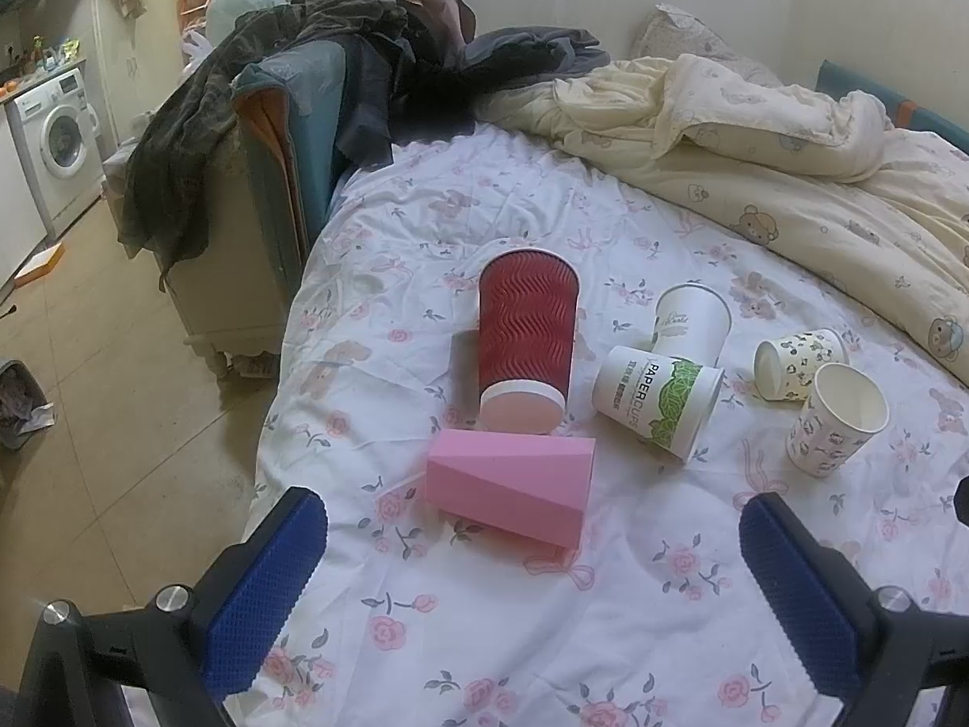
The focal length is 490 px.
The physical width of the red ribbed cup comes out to 0.072 m.
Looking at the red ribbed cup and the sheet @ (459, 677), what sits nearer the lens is the sheet.
